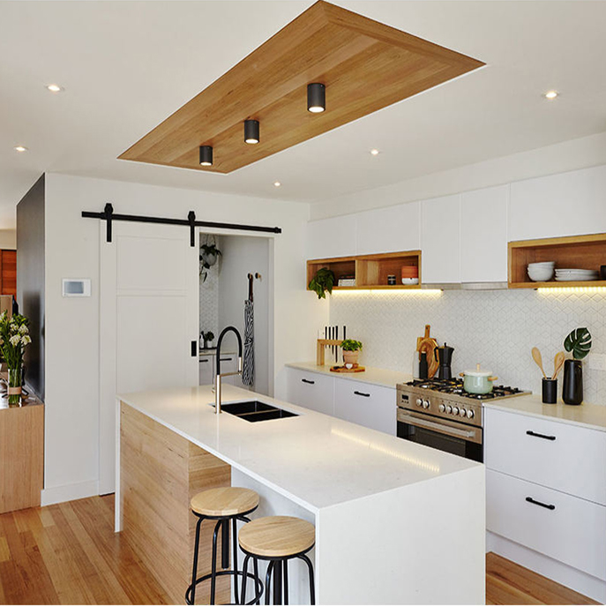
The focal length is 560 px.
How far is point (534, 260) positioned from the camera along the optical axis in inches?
148

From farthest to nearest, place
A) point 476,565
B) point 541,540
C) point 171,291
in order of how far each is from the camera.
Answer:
1. point 171,291
2. point 541,540
3. point 476,565

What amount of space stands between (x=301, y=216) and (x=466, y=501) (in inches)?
156

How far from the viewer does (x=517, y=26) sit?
1.91 m

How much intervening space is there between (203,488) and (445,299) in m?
2.53

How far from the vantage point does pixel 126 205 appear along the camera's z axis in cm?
463

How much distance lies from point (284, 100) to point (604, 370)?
8.10ft

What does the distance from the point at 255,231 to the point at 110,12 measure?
3.48m

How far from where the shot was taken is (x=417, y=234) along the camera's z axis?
4312 millimetres

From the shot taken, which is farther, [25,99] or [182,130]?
[182,130]

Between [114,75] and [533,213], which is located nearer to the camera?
[114,75]

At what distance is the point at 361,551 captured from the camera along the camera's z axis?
5.82ft

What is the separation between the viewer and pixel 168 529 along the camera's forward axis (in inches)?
117

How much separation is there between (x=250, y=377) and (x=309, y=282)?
4.62 feet

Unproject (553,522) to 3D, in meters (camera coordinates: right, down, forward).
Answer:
(1.39, 1.22, 3.10)

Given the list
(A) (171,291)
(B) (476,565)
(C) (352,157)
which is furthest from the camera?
(A) (171,291)

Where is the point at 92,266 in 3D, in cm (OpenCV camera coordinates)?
(-169, -29, 448)

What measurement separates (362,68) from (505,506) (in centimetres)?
262

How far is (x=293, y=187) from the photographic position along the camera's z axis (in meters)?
4.80

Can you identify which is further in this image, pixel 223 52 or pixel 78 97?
pixel 78 97

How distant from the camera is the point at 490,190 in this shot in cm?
373

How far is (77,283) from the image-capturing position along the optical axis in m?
4.40

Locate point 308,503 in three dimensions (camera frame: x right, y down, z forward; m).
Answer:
(0.02, 0.63, 1.75)
